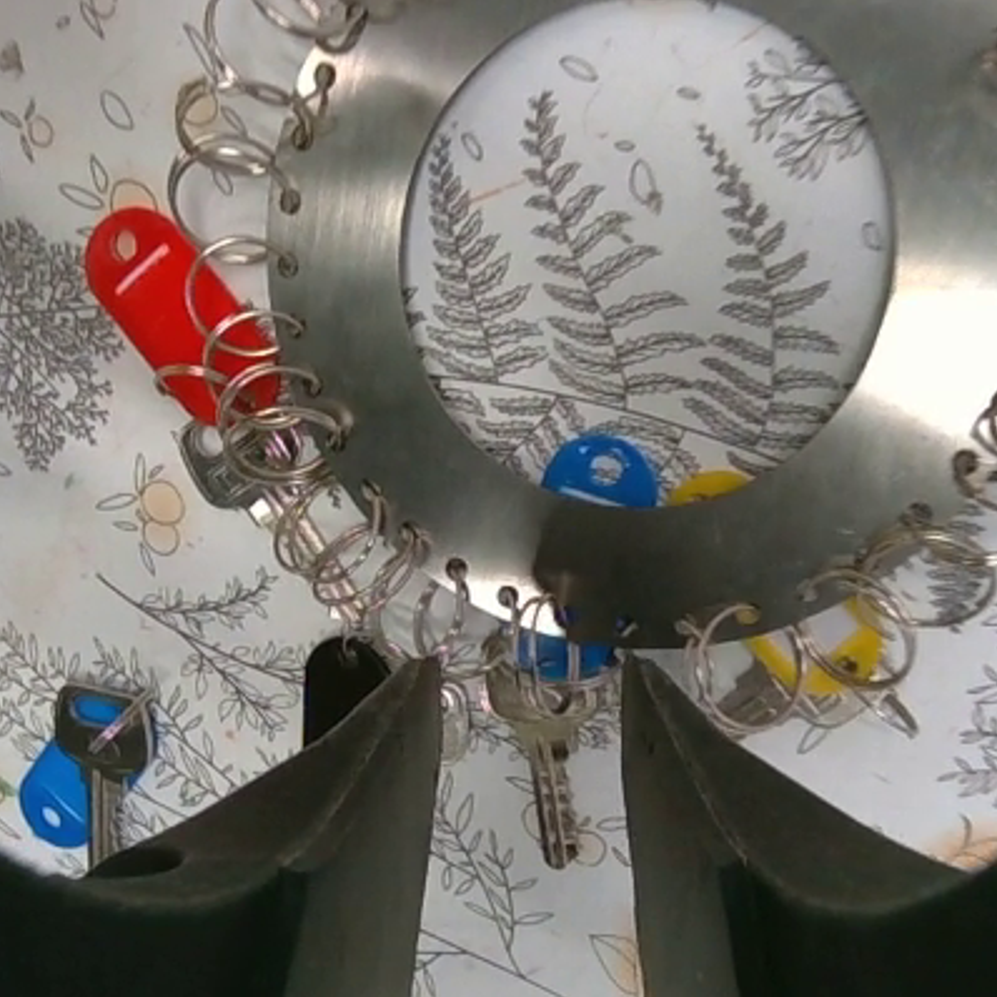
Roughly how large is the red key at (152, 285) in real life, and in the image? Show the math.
Actual size: about 4.1 cm
Edge pixels: (101, 226), (232, 377)
Apparent size = sqrt((232 - 101)^2 + (377 - 226)^2) = 200 px
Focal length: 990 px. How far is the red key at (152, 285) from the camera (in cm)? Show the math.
Depth = focal length * actual size / apparent size = 990 * 4.1 / 200 = 20.3 cm
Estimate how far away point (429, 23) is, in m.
0.17
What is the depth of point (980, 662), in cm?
17.8
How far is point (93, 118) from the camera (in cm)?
19.2
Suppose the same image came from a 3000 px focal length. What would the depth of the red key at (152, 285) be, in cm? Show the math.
Depth = focal length * actual size / apparent size = 3000 * 4.1 / 200 = 61.5 cm
